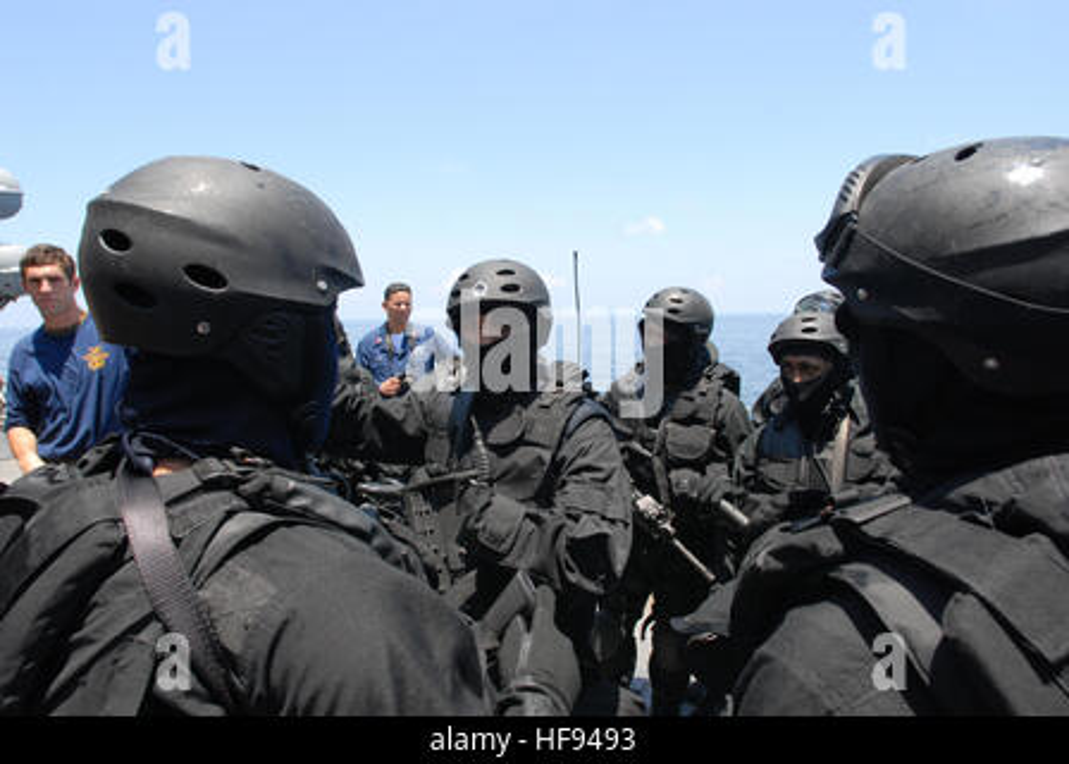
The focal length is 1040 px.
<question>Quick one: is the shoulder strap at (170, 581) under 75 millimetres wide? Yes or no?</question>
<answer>yes</answer>
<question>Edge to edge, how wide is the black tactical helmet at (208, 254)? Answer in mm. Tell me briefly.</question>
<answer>That'd be about 200 millimetres.</answer>
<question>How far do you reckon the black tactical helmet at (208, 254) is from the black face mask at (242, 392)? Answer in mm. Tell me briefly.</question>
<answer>roughly 151 millimetres</answer>
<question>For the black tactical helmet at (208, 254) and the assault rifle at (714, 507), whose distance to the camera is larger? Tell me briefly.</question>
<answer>Probably the assault rifle.</answer>
